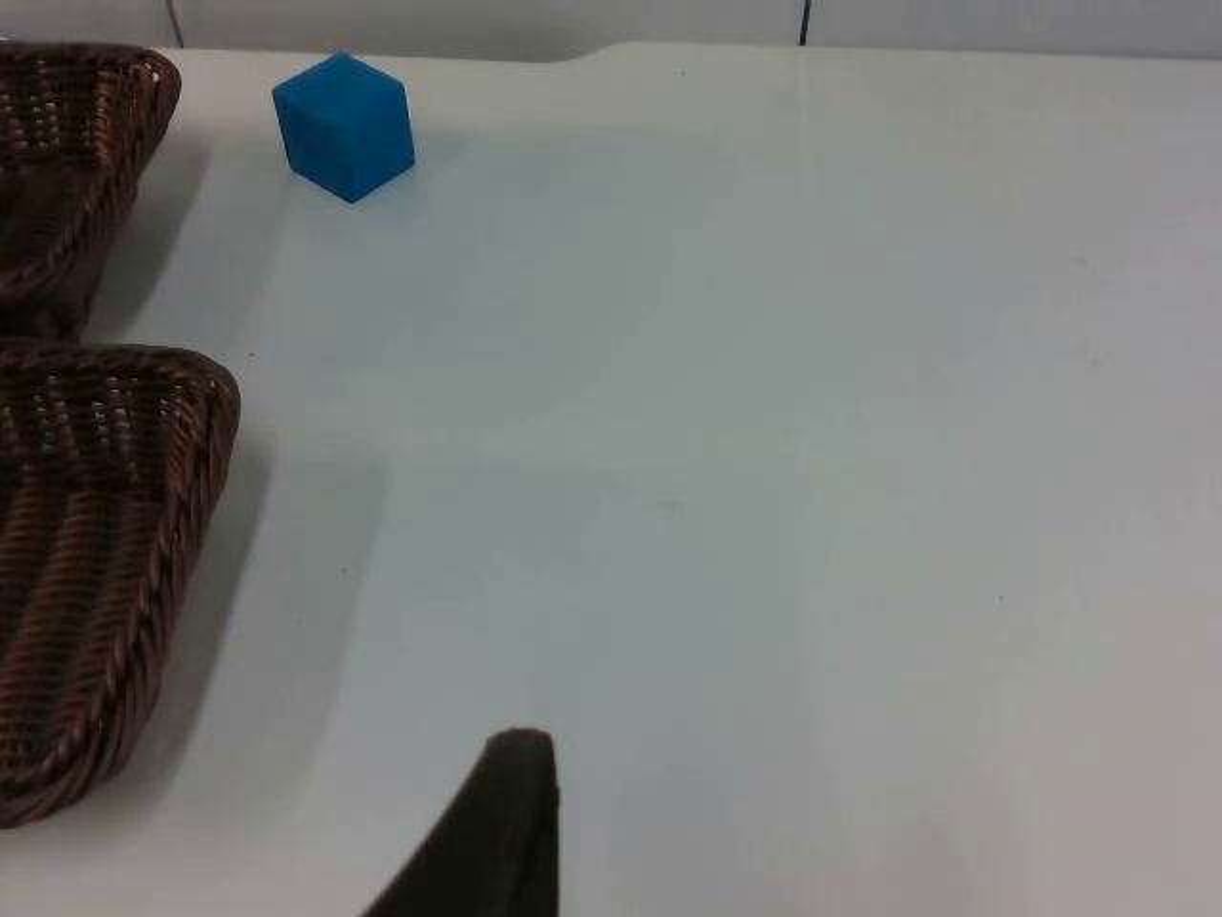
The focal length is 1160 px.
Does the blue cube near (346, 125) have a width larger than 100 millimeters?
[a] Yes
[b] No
[b]
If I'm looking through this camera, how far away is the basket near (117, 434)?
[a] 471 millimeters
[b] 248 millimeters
[a]
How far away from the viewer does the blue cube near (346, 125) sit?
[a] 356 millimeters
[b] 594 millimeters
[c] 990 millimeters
[b]
